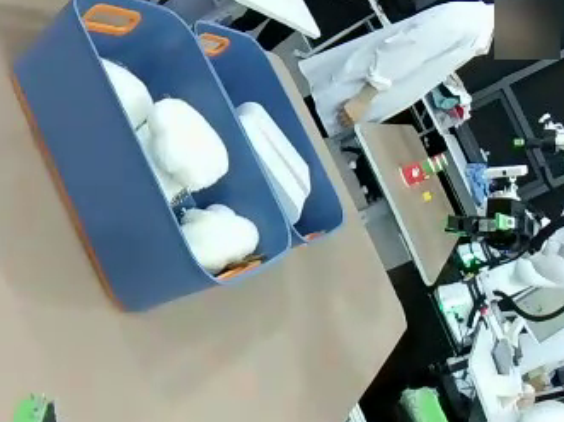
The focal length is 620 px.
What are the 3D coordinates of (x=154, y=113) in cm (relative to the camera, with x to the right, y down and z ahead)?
(-10.9, -8.6, 52.3)

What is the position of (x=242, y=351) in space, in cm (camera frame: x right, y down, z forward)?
(-4.0, 14.7, 63.5)

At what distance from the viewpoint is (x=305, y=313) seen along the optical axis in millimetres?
801

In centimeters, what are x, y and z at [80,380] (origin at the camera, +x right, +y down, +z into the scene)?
(-14.7, 12.4, 42.6)

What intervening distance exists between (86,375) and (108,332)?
4.8 centimetres

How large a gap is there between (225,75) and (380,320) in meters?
0.50

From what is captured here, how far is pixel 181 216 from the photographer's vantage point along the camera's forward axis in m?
0.64

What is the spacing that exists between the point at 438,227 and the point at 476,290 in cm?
54.3

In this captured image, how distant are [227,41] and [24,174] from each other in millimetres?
386

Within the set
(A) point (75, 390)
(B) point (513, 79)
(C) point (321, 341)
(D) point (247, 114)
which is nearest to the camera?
(A) point (75, 390)

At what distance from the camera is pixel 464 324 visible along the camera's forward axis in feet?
6.86

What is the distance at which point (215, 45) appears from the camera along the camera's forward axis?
0.76m

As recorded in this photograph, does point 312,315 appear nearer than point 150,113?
No

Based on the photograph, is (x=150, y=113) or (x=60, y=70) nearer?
(x=60, y=70)

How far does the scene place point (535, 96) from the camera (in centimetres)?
453.6

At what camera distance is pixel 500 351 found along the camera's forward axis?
2380 millimetres

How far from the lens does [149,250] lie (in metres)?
0.46

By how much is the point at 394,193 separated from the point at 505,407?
0.94 metres

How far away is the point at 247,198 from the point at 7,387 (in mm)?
335

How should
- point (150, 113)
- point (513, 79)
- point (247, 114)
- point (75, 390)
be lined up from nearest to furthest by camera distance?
point (75, 390) < point (150, 113) < point (247, 114) < point (513, 79)

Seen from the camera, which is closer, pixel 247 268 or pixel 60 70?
pixel 60 70

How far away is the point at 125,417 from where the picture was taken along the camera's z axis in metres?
0.45

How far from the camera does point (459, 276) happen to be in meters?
2.41
